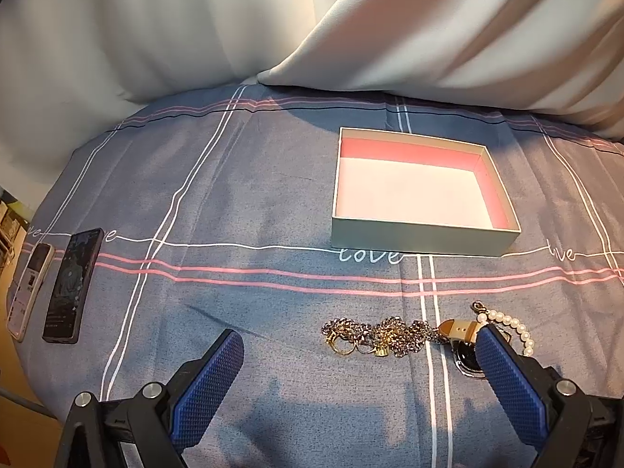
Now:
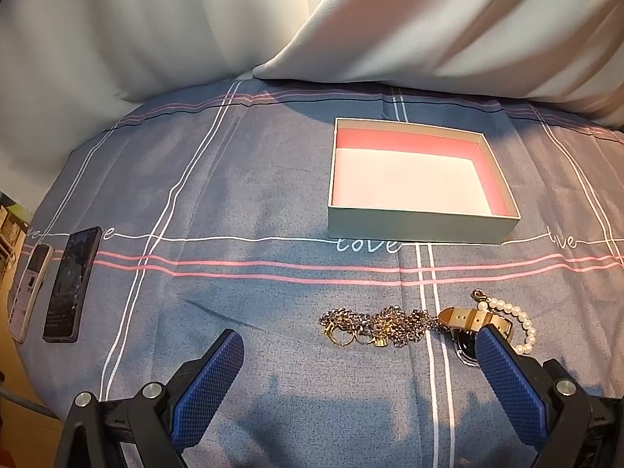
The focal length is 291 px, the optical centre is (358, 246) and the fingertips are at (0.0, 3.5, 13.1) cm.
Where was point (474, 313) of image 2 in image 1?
[473, 325]
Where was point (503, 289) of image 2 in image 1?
[502, 301]
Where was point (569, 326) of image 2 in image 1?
[567, 338]
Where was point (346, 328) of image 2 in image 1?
[347, 338]
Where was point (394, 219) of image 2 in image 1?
[396, 230]
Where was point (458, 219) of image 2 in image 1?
[459, 232]
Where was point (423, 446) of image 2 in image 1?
[421, 454]
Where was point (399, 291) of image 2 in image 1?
[400, 302]
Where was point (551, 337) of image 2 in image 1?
[548, 349]
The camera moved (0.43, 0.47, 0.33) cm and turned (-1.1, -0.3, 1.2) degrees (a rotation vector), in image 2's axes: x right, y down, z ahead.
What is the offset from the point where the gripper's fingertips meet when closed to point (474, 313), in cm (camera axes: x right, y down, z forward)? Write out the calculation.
Same point in image 1: (473, 325)
Lens distortion: small
Without the rotation = (473, 325) rotated by (1.1, 0.3, -1.2) degrees = (476, 317)
Shift in y = 317 - 313 = 4 px, too small to triangulate
Depth ≈ 20.4 cm
Right of the camera ≈ 8.7 cm
Down from the camera ≈ 5.1 cm
Offset = (right, down, depth) - fingertips = (8.7, 5.1, 20.4) - (0.0, 3.5, 13.1) = (8.7, 1.6, 7.3) cm
Between the fingers? no
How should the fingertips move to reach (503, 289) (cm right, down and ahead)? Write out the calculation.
Same point in image 1: (502, 301)
Lens distortion: too large to triangulate
Depth ≈ 27.7 cm
Right of the camera ≈ 15.3 cm
Down from the camera ≈ 4.6 cm
Offset = (right, down, depth) - fingertips = (15.3, 4.6, 27.7) - (0.0, 3.5, 13.1) = (15.3, 1.1, 14.6) cm
Between the fingers? no
